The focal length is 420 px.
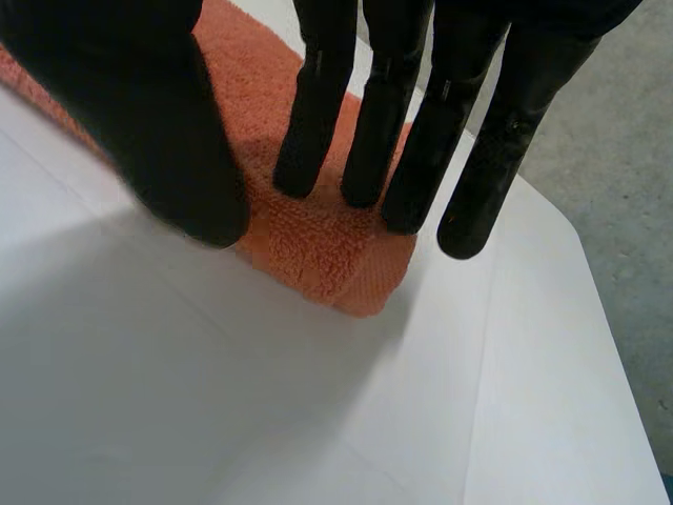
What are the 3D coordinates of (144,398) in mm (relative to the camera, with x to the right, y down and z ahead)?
(-44, 35, 96)

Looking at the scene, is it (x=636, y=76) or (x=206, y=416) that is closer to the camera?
(x=206, y=416)

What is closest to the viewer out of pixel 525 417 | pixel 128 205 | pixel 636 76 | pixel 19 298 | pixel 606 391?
pixel 19 298

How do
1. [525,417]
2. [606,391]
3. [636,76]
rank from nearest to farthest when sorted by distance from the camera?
[525,417] < [606,391] < [636,76]

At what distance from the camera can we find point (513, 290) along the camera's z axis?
0.268 m

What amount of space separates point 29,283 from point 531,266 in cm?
32.0

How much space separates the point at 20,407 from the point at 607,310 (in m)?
0.698

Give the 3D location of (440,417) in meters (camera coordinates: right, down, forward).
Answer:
(0.039, 0.061, 0.150)

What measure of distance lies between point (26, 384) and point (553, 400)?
21.9 centimetres

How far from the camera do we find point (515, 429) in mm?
172

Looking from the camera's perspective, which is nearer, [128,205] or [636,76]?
[128,205]

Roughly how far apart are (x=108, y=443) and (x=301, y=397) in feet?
0.167

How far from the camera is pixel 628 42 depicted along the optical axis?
47.8cm

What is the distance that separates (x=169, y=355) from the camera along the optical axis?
106 mm

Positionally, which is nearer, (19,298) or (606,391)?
(19,298)

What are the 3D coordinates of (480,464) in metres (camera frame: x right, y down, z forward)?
(0.053, 0.077, 0.147)

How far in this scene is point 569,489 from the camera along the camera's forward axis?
169mm

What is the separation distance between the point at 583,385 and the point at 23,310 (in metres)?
0.271

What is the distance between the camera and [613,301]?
1.948 ft

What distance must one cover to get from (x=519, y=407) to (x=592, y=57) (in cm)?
49.1

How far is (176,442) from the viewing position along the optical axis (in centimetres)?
9.5

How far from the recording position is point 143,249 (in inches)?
4.79

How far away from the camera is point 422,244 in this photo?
0.742 feet
